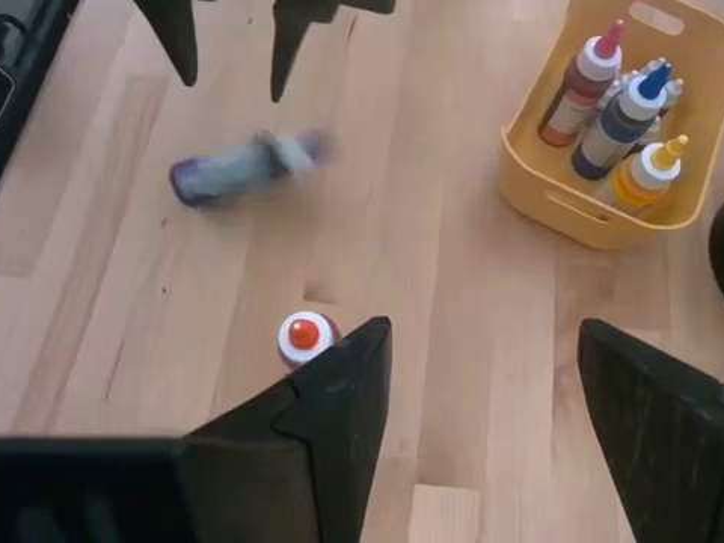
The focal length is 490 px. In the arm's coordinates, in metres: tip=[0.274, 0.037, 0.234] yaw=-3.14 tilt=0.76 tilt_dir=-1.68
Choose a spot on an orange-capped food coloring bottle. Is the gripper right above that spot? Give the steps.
Orange-capped food coloring bottle: at (309, 334)
Going straight down, the gripper lands at: (416, 433)
Offset right in the picture: about -0.061 m
Offset up in the picture: about 0.041 m
Picture right, in the arm's axes = (cos(yaw), sin(yaw)) = (cos(-3.14), sin(-3.14)) = (-1.000, -0.002)
Picture up, in the arm's axes = (-sin(yaw), cos(yaw)) = (0.002, -1.000)
Move = offset right * picture right + offset up * picture up = -0.061 * (-1.000, -0.002) + 0.041 * (0.002, -1.000) = (0.061, -0.041) m
Target = tip + move = (0.274, 0.037) + (0.061, -0.041) = (0.335, -0.004) m
Distance to move = sqrt(0.061^2 + (-0.041)^2) = 0.073 m
Lined up (within 0.02 m)? 0.073 >= 0.02, so no
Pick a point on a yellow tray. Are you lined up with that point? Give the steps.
Yellow tray: at (545, 189)
Going straight down, the gripper lands at: (416, 433)
Offset right in the picture: about 0.081 m
Offset up in the picture: about 0.156 m
Picture right, in the arm's axes = (cos(yaw), sin(yaw)) = (cos(-3.14), sin(-3.14)) = (-1.000, -0.002)
Picture up, in the arm's axes = (-sin(yaw), cos(yaw)) = (0.002, -1.000)
Move = offset right * picture right + offset up * picture up = 0.081 * (-1.000, -0.002) + 0.156 * (0.002, -1.000) = (-0.081, -0.156) m
Target = tip + move = (0.274, 0.037) + (-0.081, -0.156) = (0.193, -0.119) m
Distance to move = sqrt((-0.081)^2 + (-0.156)^2) = 0.176 m
Lined up (within 0.02 m)? 0.176 >= 0.02, so no
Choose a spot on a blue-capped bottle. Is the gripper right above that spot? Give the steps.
Blue-capped bottle: at (625, 119)
Going straight down, the gripper lands at: (416, 433)
Offset right in the picture: about 0.136 m
Offset up in the picture: about 0.204 m
Picture right, in the arm's axes = (cos(yaw), sin(yaw)) = (cos(-3.14), sin(-3.14)) = (-1.000, -0.002)
Picture up, in the arm's axes = (-sin(yaw), cos(yaw)) = (0.002, -1.000)
Move = offset right * picture right + offset up * picture up = 0.136 * (-1.000, -0.002) + 0.204 * (0.002, -1.000) = (-0.136, -0.204) m
Target = tip + move = (0.274, 0.037) + (-0.136, -0.204) = (0.138, -0.167) m
Distance to move = sqrt((-0.136)^2 + (-0.204)^2) = 0.245 m
Lined up (within 0.02 m)? 0.245 >= 0.02, so no
